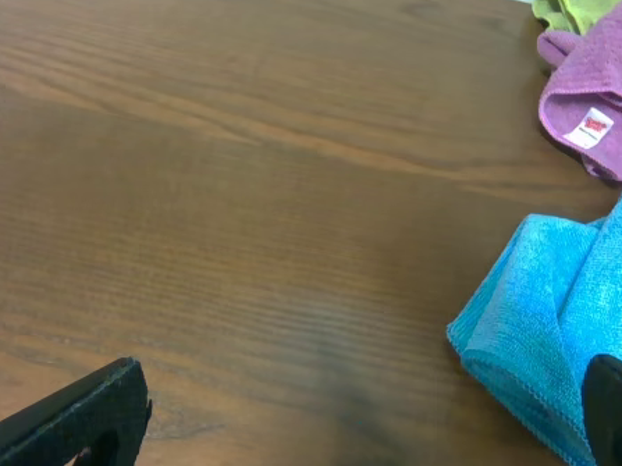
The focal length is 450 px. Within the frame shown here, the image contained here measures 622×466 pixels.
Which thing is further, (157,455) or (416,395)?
(416,395)

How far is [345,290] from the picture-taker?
249 mm

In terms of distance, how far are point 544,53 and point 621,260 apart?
0.269 metres

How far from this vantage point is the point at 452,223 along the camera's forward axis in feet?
0.935

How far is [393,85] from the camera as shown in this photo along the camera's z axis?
376 mm

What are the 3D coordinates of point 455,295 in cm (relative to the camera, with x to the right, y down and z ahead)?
(8.3, 3.6, 25.1)

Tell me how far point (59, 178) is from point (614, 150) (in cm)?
37.8

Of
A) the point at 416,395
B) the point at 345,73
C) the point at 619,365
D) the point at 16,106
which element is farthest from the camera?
the point at 345,73

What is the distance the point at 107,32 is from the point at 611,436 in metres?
0.427

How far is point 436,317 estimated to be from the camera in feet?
0.795

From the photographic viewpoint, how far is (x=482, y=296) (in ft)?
0.749

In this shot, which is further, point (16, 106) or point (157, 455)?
point (16, 106)

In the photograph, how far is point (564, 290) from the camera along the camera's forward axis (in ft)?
0.703

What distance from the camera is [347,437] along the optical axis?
0.663ft

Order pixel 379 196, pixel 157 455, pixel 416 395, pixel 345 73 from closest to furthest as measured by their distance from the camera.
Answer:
pixel 157 455 → pixel 416 395 → pixel 379 196 → pixel 345 73

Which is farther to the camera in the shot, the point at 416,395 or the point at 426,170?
the point at 426,170

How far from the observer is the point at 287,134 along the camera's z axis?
0.325 meters

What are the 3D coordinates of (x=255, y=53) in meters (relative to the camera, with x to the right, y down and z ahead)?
(-0.046, -0.152, 0.386)

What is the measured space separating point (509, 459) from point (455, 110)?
264 mm

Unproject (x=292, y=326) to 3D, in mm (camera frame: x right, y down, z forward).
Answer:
(-8, 48, 234)

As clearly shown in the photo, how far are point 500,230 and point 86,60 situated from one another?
1.076ft

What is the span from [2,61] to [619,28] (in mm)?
472

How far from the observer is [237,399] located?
0.210 meters
